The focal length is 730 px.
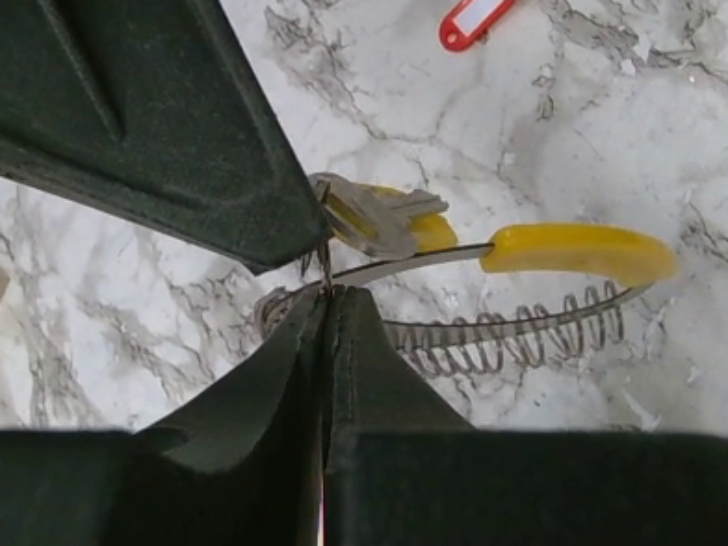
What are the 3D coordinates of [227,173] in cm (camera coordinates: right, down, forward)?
(-2.1, -1.6, 11.4)

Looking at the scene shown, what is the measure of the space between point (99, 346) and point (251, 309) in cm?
12.1

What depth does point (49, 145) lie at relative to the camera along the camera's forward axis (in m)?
0.111

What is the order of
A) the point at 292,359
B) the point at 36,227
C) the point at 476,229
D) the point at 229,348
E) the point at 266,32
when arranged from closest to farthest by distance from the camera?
the point at 292,359 < the point at 476,229 < the point at 229,348 < the point at 266,32 < the point at 36,227

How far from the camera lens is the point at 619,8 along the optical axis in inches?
13.01

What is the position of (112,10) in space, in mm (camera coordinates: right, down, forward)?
(-39, -41, 111)

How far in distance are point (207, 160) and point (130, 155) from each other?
12mm

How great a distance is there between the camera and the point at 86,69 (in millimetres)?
109

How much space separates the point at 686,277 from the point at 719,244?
1.9 cm

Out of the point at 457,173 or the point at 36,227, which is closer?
the point at 457,173

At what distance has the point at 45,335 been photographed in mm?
491

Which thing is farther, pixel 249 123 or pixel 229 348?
pixel 229 348

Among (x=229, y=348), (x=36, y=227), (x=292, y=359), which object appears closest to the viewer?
(x=292, y=359)

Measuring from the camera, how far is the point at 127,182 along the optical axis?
0.112m

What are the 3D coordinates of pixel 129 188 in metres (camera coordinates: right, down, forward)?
(-0.036, -0.013, 0.112)

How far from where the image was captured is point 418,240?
0.158 meters

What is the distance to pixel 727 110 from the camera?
0.299 m

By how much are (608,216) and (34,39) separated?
0.260 m

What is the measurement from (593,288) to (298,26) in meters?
0.238

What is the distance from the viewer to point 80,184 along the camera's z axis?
4.36 inches

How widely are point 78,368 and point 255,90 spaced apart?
0.401 meters

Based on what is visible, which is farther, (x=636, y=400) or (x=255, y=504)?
(x=636, y=400)

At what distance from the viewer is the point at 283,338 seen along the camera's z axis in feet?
0.370
